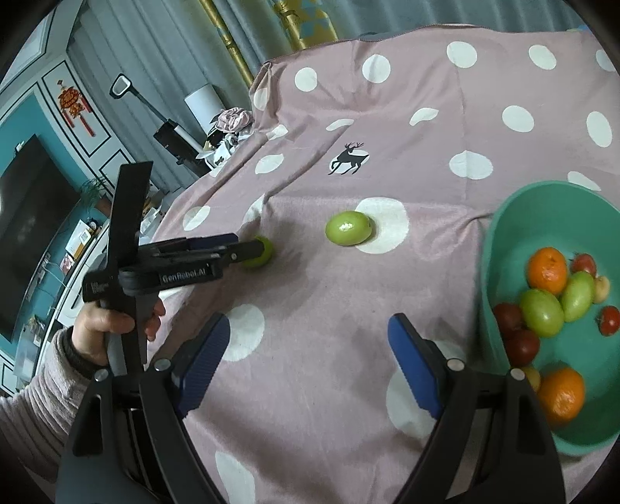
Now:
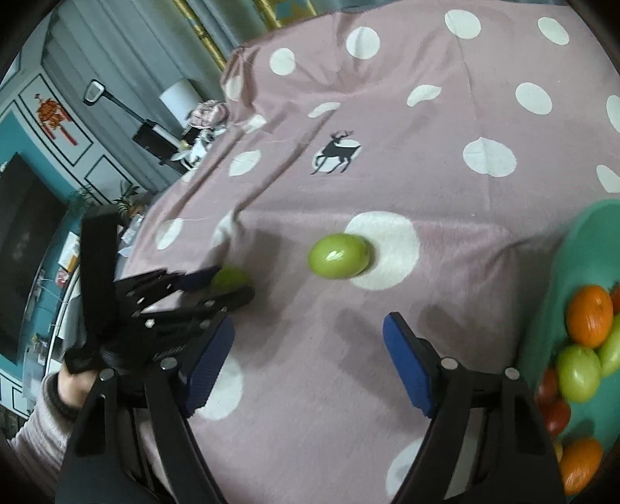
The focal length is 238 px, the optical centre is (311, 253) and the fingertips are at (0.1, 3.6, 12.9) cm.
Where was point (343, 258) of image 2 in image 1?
[353, 227]
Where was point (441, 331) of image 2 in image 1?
[423, 282]
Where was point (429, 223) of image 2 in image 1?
[415, 204]
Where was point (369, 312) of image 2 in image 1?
[369, 270]
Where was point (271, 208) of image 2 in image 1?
[296, 195]
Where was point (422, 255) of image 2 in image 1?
[411, 229]
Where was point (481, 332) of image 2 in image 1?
[454, 280]
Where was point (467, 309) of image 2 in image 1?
[443, 264]
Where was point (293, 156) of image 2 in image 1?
[313, 160]
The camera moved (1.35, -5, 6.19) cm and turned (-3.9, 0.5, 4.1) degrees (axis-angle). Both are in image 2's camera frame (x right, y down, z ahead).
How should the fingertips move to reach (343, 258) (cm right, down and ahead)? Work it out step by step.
In image 1: (353, 227)
Lens distortion: small
Corrected for the turn = (353, 227) rotated by (3.9, -0.5, -4.1) degrees = (349, 208)
Parallax in y = 208 - 258 = -50 px
Pixels from centre = 208 - 253 = -45 px
Depth = (focal length * move down - pixels from centre * move ahead) / parallax = (238 * (-5) - (-45) * 6.19) / (-50) = (-1190 - (-278.55)) / (-50) = -911.45 / (-50) = 18.2 cm
Right of the camera = (x - centre x) * depth / focal length = (343 - 311) * 18.2 / 238 = 2.4 cm
Down from the camera = (y - centre y) * depth / focal length = (258 - 253) * 18.2 / 238 = 0.4 cm
From the fingertips = (right, down, depth) - fingertips = (2.4, 0.4, 18.2) - (0.1, 3.6, 12.9) = (2.3, -3.2, 5.3) cm
Between the fingers? no
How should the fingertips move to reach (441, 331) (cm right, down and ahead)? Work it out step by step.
In image 1: (423, 282)
Lens distortion: too large to triangulate
Depth by eye ≈ 13.7 cm
Right of the camera ≈ 8.7 cm
Down from the camera ≈ 5.3 cm
From the fingertips = (right, down, depth) - fingertips = (8.7, 5.3, 13.7) - (0.1, 3.6, 12.9) = (8.6, 1.7, 0.8) cm
Between the fingers? no
